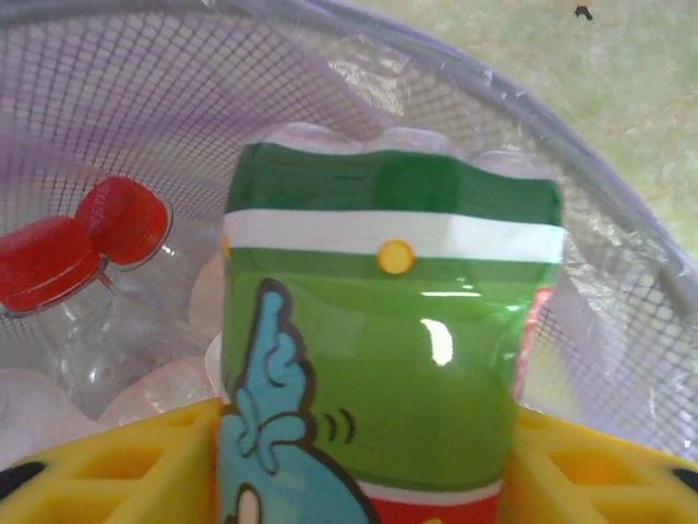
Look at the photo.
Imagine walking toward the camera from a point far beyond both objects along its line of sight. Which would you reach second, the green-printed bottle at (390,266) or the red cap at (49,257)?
the green-printed bottle
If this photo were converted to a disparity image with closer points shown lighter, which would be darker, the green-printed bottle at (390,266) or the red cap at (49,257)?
the red cap
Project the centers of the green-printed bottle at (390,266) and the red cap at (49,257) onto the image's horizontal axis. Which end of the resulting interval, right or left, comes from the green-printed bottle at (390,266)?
right
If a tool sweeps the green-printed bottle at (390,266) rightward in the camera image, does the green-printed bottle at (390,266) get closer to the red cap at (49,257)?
no
